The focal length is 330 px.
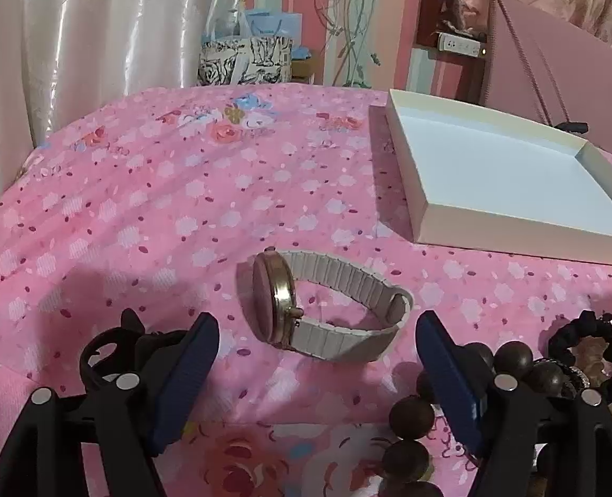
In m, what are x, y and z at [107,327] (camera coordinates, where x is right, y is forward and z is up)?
(-0.105, 0.146, -0.043)

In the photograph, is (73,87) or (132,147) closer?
(132,147)

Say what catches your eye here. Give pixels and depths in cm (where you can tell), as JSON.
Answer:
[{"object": "empty white tray", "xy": [427, 210], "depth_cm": 18.8}, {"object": "wristwatch", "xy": [315, 314]}]

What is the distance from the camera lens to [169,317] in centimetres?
15.8

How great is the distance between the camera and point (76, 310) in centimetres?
14.1

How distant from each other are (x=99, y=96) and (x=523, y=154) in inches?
24.19

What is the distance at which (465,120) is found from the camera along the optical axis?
14.11 inches

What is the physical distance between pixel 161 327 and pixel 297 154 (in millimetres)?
194

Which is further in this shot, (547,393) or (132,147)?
(132,147)

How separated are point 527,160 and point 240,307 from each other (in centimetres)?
36.4

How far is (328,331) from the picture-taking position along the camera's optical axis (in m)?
0.132

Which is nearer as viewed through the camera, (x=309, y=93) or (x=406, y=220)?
(x=406, y=220)

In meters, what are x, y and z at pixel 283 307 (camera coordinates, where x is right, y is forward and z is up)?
(-0.010, 0.136, -0.025)

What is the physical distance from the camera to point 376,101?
39.9 centimetres

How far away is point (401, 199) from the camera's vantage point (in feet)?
0.798

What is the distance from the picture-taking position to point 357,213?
22.8 cm

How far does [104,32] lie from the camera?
1.103 ft

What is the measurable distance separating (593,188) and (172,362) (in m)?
0.469
